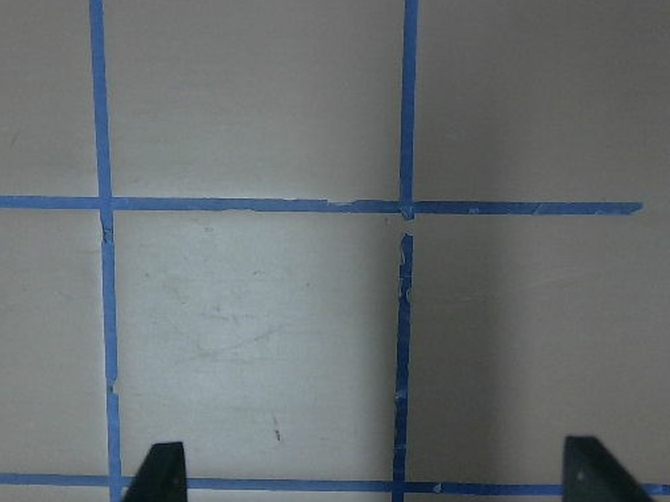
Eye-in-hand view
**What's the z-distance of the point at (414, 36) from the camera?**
roughly 46.8cm

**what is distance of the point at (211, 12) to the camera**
roughly 46.4cm

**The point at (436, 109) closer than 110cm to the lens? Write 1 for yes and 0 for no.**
1

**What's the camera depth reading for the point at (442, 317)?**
roughly 50.8cm

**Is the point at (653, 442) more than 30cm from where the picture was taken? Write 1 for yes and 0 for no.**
1

